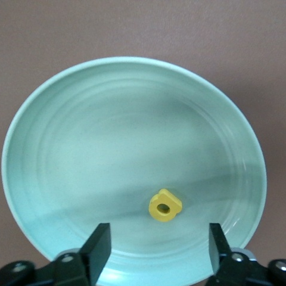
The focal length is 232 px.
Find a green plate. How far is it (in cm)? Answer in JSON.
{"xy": [71, 149], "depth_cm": 18.6}
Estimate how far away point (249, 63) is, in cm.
16.7
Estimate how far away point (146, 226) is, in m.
0.209
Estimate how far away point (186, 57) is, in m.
0.166
